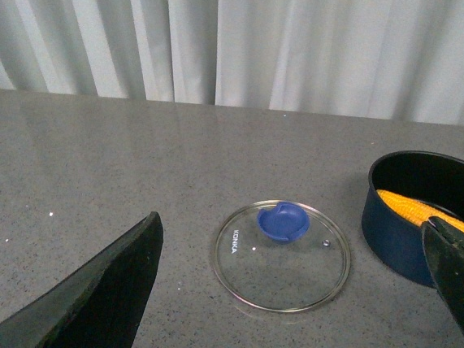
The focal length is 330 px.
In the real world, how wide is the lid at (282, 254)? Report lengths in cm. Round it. The estimated width of the lid at (282, 254) is 17 centimeters.
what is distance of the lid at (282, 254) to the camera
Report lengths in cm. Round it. From the lens, the lid at (282, 254) is about 40 centimeters away.
